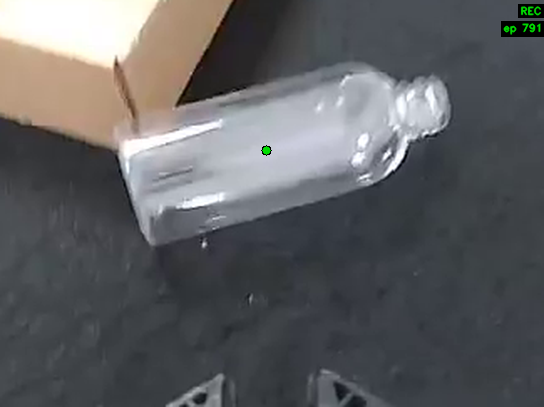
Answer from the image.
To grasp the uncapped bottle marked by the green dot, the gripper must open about 43 mm.
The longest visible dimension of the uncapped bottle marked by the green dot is 116 mm.
